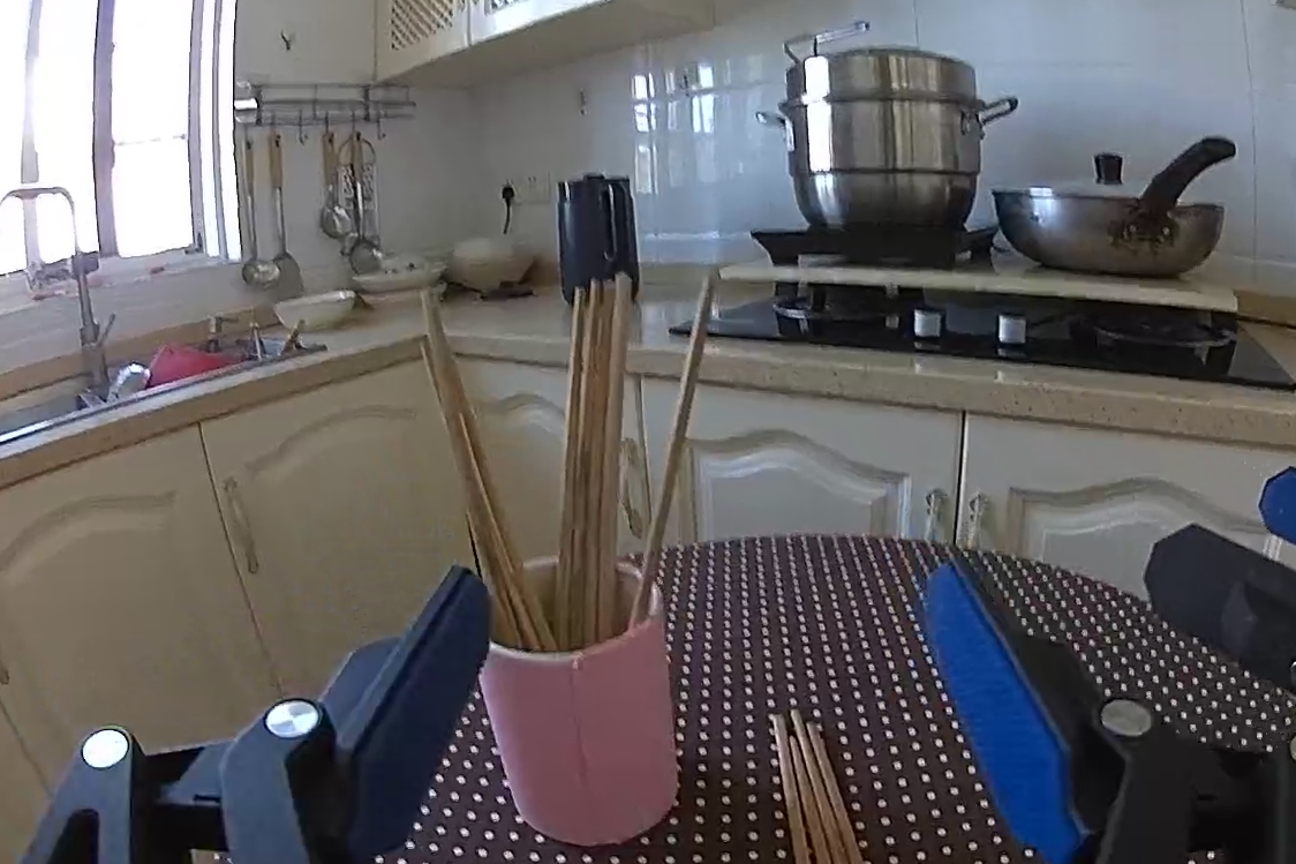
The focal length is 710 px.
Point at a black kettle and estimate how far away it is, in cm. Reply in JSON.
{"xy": [598, 235], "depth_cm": 117.5}
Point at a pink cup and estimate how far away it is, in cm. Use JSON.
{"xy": [585, 743], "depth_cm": 24.0}
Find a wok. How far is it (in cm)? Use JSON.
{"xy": [1109, 230], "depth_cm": 65.9}
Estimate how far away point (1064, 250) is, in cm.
72.4
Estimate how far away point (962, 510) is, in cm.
68.0
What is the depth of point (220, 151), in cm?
117.0
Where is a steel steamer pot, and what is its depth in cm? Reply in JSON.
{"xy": [884, 143], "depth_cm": 82.7}
